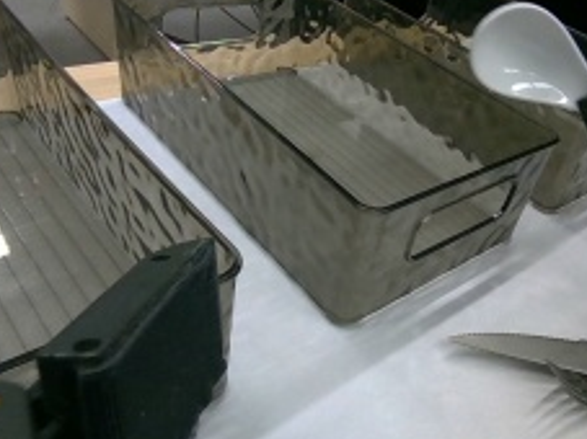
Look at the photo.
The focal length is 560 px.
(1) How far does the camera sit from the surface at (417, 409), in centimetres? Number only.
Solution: 24.7
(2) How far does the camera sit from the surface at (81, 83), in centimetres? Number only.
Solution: 46.2
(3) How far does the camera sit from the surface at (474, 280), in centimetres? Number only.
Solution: 31.7
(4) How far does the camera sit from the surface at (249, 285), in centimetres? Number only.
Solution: 29.9
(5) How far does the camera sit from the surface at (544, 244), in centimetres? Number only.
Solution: 35.1
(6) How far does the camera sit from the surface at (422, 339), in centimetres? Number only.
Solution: 27.9
